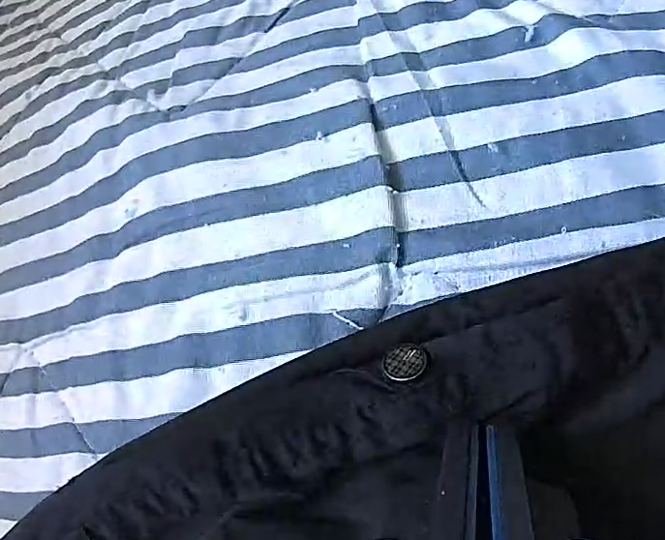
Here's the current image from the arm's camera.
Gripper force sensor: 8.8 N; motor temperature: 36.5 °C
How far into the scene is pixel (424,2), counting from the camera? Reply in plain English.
I'd estimate 7.6 in.
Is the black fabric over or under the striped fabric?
Over
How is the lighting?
The upper part is brightly lit, while the dark area at the bottom shows little detail.
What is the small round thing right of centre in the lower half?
Button
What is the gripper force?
8.8 N
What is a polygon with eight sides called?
An octagon
